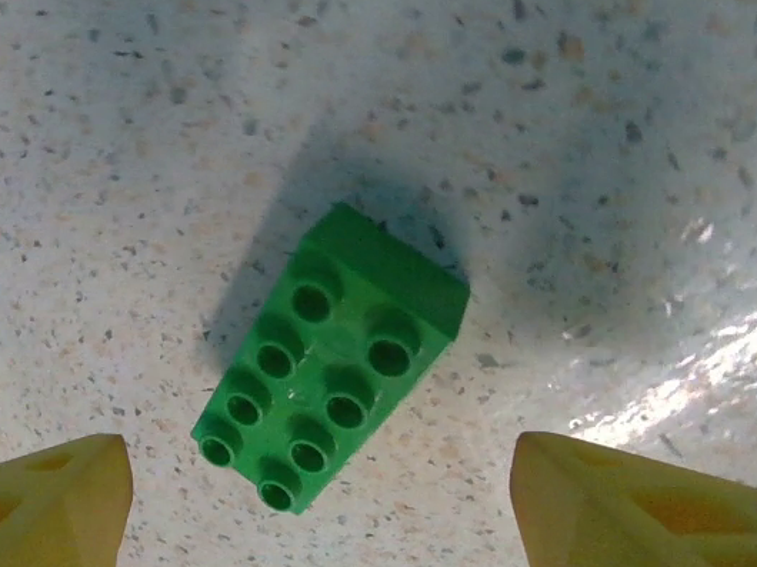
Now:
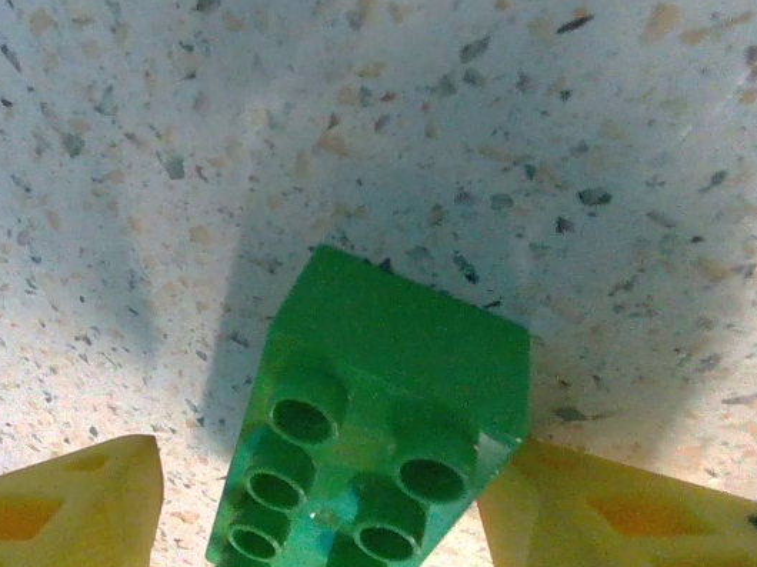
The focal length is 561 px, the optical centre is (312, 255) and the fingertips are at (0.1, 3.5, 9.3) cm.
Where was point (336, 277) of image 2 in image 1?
[348, 222]
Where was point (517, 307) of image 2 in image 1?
[466, 272]
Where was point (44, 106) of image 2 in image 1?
[166, 62]
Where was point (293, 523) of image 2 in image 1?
[278, 395]
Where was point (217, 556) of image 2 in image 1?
[202, 432]
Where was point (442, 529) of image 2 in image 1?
[387, 404]
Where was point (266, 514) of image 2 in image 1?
[260, 385]
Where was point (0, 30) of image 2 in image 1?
[152, 4]
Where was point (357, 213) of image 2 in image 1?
[372, 184]
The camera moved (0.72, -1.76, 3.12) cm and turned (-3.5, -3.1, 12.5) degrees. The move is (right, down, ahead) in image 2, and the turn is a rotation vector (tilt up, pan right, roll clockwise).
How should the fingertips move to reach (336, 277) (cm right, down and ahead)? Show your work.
In image 1: (348, 222)
Lens distortion: small
Corrected for the turn = (348, 222) rotated by (3.5, 3.1, -12.5) degrees = (367, 177)
Parallax in y = 177 - 277 = -100 px
Pixels from centre = 177 - 255 = -78 px
Depth = (focal length * move down - pixels from centre * move ahead) / parallax = (561 * (-1.76) - (-78) * 3.12) / (-100) = (-987.36 - (-243.36)) / (-100) = -744 / (-100) = 7.4 cm
Right of the camera = (x - centre x) * depth / focal length = (336 - 312) * 7.4 / 561 = 0.3 cm
Down from the camera = (y - centre y) * depth / focal length = (277 - 255) * 7.4 / 561 = 0.3 cm
Offset = (right, down, depth) - fingertips = (0.3, 0.3, 7.4) - (0.1, 3.5, 9.3) = (0.2, -3.2, -1.9) cm
Between the fingers? no
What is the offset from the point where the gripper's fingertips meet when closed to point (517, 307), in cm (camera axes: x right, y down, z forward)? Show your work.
In image 1: (466, 272)
Lens distortion: small
Corrected for the turn = (466, 272) rotated by (3.5, 3.1, -12.5) degrees = (496, 200)
Parallax in y = 200 - 307 = -107 px
Pixels from centre = 200 - 255 = -55 px
Depth = (focal length * move down - pixels from centre * move ahead) / parallax = (561 * (-1.76) - (-55) * 3.12) / (-107) = (-987.36 - (-171.6)) / (-107) = -815.76 / (-107) = 7.6 cm
Right of the camera = (x - centre x) * depth / focal length = (517 - 312) * 7.6 / 561 = 2.8 cm
Down from the camera = (y - centre y) * depth / focal length = (307 - 255) * 7.6 / 561 = 0.7 cm
Offset = (right, down, depth) - fingertips = (2.8, 0.7, 7.6) - (0.1, 3.5, 9.3) = (2.7, -2.8, -1.7) cm
Between the fingers? no
